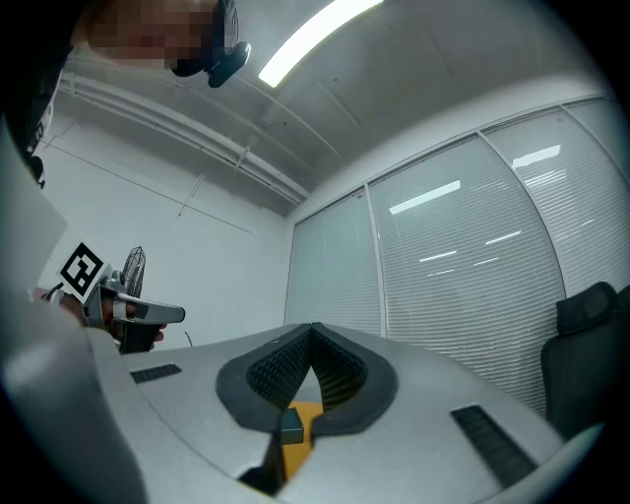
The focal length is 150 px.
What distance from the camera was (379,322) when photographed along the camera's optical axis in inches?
34.63

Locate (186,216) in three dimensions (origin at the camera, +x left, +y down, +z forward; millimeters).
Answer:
(1474, -388, 1398)

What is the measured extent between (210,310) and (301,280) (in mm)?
1012

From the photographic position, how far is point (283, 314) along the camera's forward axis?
1.633 m

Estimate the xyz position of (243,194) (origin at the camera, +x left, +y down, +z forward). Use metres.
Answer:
(1.066, -0.839, 2.071)

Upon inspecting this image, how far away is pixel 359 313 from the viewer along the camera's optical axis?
3.297ft

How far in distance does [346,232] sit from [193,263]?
5.217 feet

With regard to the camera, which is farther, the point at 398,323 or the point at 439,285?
the point at 398,323

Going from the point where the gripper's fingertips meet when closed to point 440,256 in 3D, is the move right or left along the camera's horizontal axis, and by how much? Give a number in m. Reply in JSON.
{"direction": "right", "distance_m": 0.766}

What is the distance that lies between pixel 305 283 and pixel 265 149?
2322mm

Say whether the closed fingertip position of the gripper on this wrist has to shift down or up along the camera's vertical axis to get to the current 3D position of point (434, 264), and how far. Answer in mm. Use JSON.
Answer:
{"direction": "down", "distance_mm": 36}

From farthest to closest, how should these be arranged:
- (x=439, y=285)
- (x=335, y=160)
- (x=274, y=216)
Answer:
1. (x=274, y=216)
2. (x=335, y=160)
3. (x=439, y=285)

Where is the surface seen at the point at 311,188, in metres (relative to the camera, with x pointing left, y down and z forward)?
(0.034, -0.913, 2.133)

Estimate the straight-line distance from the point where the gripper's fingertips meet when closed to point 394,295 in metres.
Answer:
0.967

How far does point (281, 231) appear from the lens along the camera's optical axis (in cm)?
226.0

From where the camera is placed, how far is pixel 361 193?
1.384 m

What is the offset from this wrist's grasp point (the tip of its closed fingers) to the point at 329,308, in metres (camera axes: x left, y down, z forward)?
(-0.139, 0.451, 1.109)

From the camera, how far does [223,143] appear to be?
1.321 meters

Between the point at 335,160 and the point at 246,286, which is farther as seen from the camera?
the point at 335,160

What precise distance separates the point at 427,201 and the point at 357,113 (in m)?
1.844

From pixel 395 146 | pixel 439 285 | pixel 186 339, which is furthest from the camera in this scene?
pixel 395 146

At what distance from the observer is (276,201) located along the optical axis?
246.3 centimetres

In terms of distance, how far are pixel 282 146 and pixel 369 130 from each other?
4.070ft

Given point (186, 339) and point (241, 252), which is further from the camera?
point (241, 252)

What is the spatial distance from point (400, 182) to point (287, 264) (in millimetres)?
1539

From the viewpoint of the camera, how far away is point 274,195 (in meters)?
2.482

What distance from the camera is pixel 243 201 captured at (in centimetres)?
202.8
